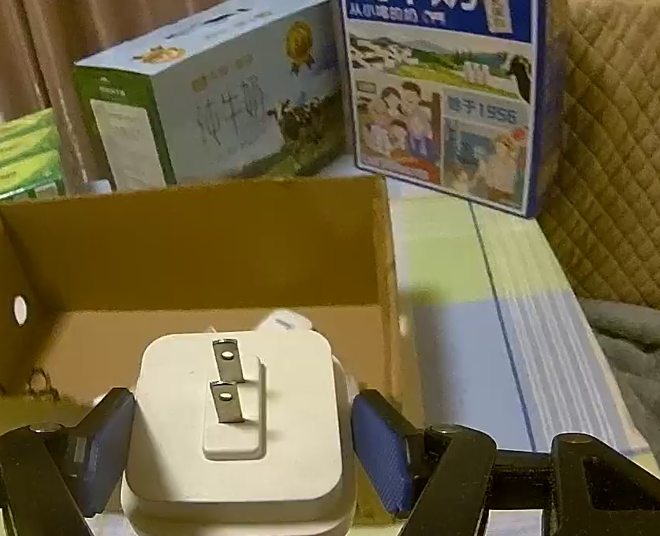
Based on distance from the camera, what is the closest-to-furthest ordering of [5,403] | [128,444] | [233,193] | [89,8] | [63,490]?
[63,490] → [128,444] → [5,403] → [233,193] → [89,8]

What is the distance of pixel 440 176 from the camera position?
631 mm

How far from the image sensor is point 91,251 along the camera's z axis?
1.571 feet

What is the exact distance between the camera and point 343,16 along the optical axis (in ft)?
1.930

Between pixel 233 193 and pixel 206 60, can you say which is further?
pixel 206 60

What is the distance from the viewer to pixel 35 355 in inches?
19.12

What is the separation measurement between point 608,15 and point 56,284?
26.11 inches

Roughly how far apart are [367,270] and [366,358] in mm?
71

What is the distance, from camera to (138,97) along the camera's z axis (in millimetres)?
483

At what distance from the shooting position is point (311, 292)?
1.646ft

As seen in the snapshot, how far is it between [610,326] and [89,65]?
2.338 ft

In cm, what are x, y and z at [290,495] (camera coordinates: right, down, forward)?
(-0.7, 4.7, 11.5)

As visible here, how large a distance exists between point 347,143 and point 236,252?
0.313m

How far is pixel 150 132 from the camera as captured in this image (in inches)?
19.69

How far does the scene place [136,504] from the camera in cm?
11.5

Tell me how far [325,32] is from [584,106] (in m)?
0.314

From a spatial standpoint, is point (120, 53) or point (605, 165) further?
point (605, 165)

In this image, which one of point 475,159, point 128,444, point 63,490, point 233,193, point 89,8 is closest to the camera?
point 63,490

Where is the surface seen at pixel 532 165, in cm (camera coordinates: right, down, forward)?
(20.2, -9.9, 55.5)

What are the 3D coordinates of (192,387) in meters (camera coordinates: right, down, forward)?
(-0.032, 0.028, 0.135)

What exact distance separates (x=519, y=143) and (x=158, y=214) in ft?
1.133

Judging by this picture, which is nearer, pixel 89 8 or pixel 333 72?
pixel 333 72

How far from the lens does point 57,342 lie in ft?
1.634
